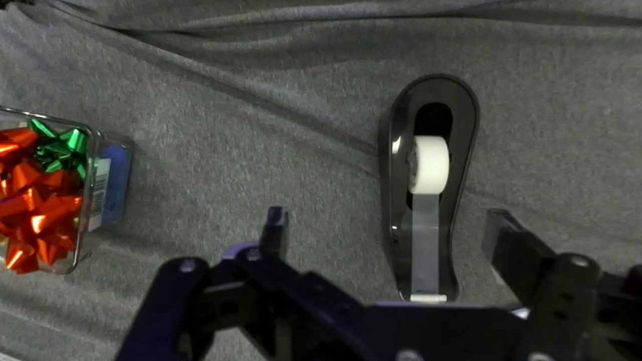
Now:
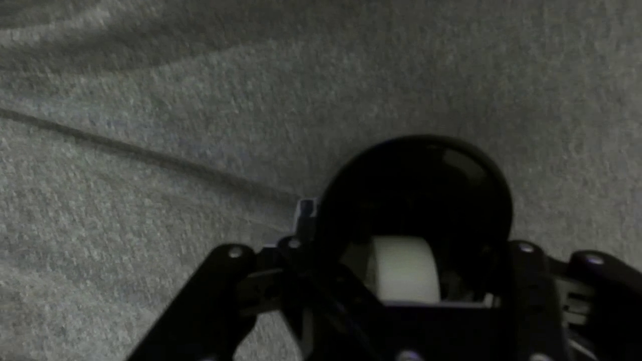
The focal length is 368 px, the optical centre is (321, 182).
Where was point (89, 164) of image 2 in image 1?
[259, 119]
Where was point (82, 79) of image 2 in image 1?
[262, 72]
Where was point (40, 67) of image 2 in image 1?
[241, 63]
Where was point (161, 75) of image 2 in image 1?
[306, 73]
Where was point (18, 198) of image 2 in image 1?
[210, 138]
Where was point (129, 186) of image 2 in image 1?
[277, 135]
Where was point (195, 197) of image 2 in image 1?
[314, 145]
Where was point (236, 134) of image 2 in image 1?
[343, 109]
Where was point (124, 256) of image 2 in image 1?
[265, 180]
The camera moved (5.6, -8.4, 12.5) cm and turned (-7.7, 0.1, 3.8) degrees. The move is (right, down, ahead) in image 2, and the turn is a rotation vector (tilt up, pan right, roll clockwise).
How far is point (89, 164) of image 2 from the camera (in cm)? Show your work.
Same point in image 1: (259, 119)
Lens distortion: small
With the camera's turn undone = (259, 119) rotated by (7.7, -0.1, -3.8) degrees = (250, 71)
Shift in x = 250 − 89 = 161 px
Pixels from centre = 250 − 321 = -71 px
Depth = (focal length × move right − pixels from centre × move ahead) ÷ shift = (368 × 5.6 − (-71) × 12.5) ÷ 161 = (2060.8 − (-887.5)) ÷ 161 = 2948.3 ÷ 161 = 18.3 cm
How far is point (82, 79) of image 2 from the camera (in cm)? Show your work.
Same point in image 1: (262, 72)
Lens distortion: small
With the camera's turn undone = (262, 72) rotated by (7.7, -0.1, -3.8) degrees = (249, 20)
Shift in x = 249 − 82 = 167 px
Pixels from centre = 249 − 321 = -72 px
Depth = (focal length × move right − pixels from centre × move ahead) ÷ shift = (368 × 5.6 − (-72) × 12.5) ÷ 167 = (2060.8 − (-900)) ÷ 167 = 2960.8 ÷ 167 = 17.7 cm
